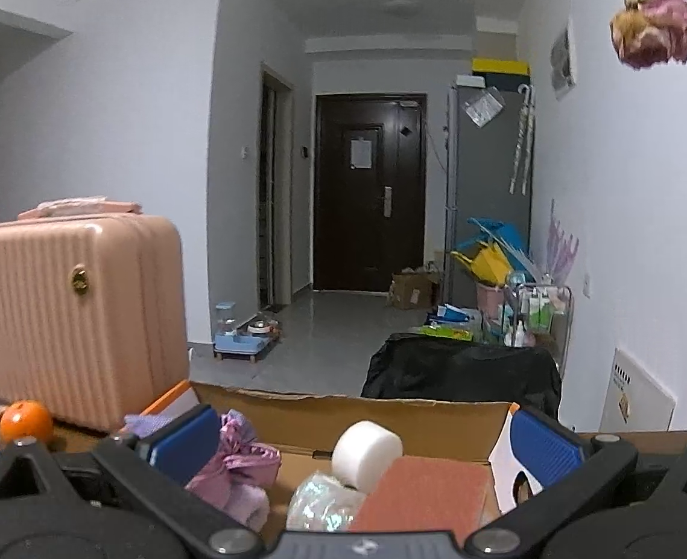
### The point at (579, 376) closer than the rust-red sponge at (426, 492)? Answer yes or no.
No

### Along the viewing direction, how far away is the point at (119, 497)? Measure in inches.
Approximately 2.8 in

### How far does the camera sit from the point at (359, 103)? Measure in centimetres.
Approximately 451.5 cm

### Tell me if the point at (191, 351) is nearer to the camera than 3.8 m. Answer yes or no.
Yes

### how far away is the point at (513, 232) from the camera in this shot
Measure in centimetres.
Approximately 234.8 cm

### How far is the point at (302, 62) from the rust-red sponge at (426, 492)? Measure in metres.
Approximately 4.586 m

